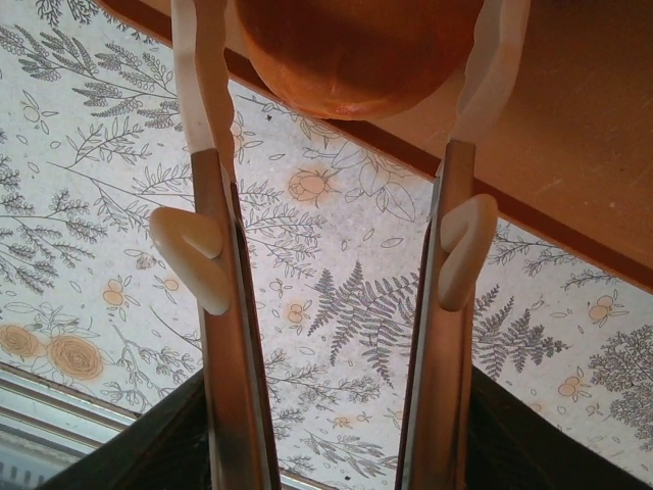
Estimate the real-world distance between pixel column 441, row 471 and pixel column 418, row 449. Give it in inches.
0.2in
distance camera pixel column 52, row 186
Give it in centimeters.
22.1cm
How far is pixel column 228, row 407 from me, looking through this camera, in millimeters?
71mm
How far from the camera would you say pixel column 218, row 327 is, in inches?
2.9in
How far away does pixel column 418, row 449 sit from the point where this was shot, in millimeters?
69mm
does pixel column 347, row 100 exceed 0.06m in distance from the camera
yes
